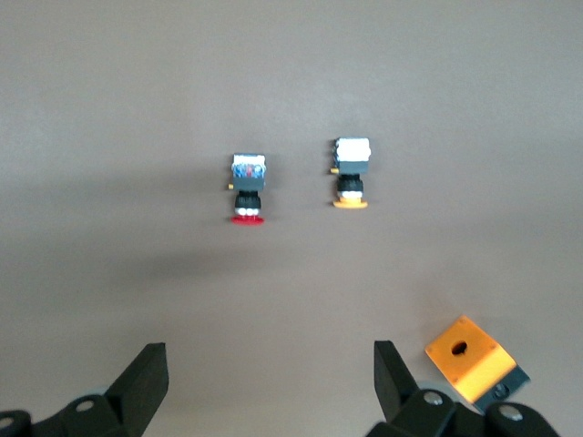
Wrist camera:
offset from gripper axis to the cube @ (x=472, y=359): Right 22 cm / down 13 cm
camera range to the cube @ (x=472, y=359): 41 cm
